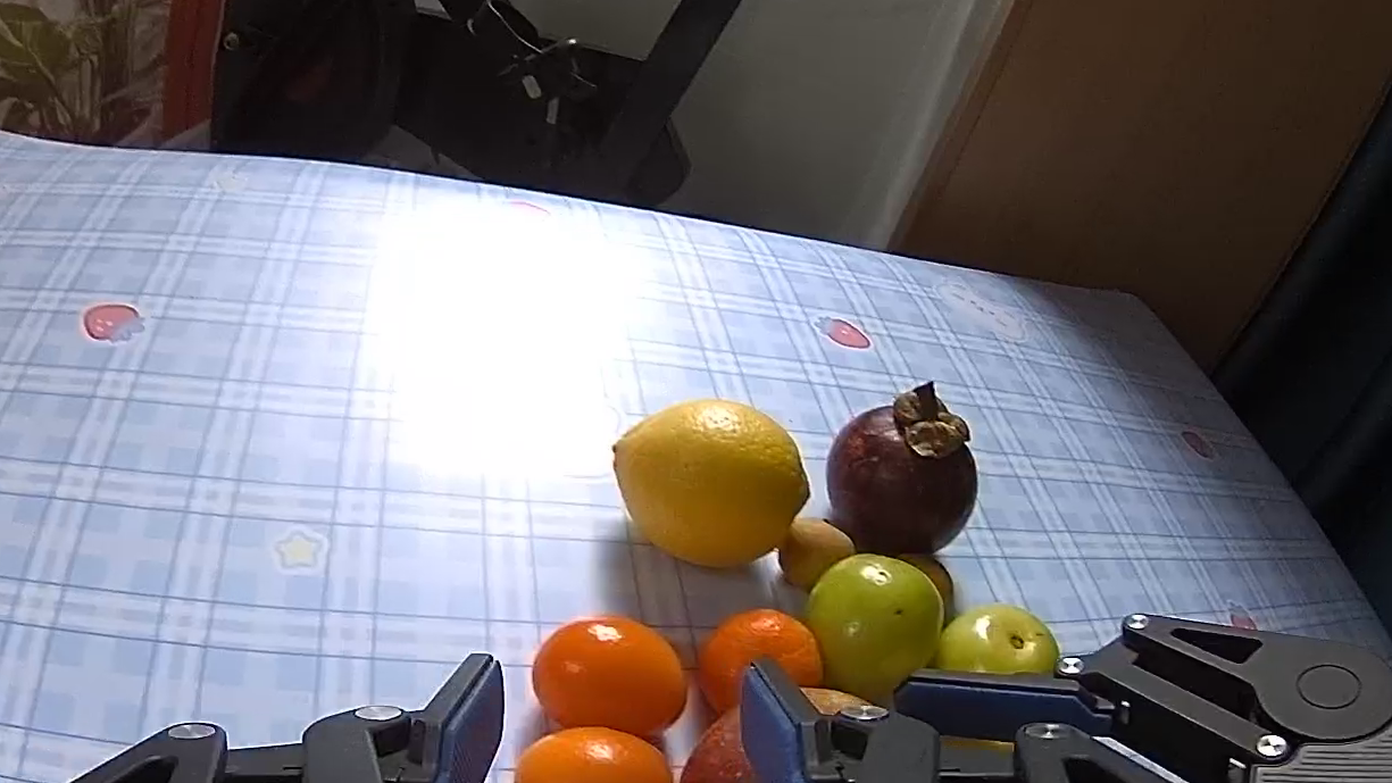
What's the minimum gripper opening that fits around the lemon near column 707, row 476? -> It's about 5.8 cm across.
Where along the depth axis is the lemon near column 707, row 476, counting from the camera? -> Around 26.2 cm.
